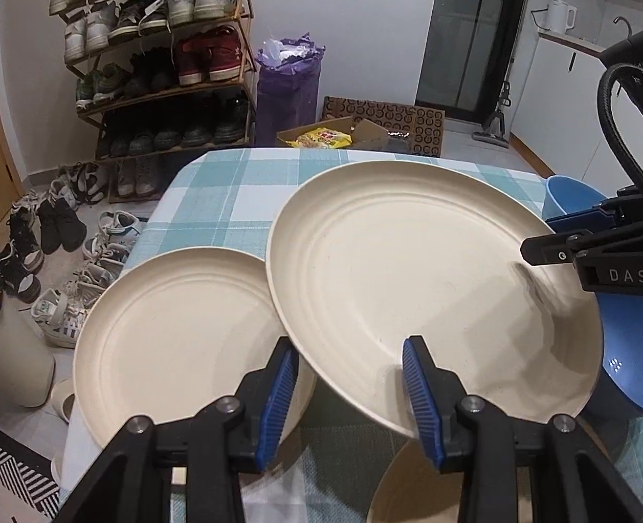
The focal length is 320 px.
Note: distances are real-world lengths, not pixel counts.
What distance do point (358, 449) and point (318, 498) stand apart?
44mm

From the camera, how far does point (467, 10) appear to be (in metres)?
1.244

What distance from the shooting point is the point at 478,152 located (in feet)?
5.333

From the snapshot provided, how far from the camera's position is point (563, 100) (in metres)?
1.180

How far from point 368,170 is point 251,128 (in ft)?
3.006

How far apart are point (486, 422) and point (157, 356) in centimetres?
22.9

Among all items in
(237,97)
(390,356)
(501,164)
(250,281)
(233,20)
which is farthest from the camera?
(501,164)

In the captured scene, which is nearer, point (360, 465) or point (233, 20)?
point (360, 465)

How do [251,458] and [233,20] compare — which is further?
[233,20]

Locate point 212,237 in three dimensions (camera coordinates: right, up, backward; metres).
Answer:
(-0.117, 0.025, -0.322)

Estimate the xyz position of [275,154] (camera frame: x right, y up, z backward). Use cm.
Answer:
(-7.3, 16.2, -46.0)

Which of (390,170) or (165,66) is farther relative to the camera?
(165,66)

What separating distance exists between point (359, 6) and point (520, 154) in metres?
1.463

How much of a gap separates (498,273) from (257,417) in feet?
0.557

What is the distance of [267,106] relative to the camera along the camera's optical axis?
2.763 feet

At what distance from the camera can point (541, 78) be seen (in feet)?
4.322

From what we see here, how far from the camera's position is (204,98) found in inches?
39.31

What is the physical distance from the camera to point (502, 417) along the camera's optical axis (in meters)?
0.067

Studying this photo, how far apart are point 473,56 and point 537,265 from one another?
6.436 ft

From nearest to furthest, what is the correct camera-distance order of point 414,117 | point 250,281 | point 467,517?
point 467,517 < point 250,281 < point 414,117

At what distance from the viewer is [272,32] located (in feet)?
2.949

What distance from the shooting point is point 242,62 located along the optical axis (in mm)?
827

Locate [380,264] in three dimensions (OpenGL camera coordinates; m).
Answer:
(0.033, -0.002, -0.177)
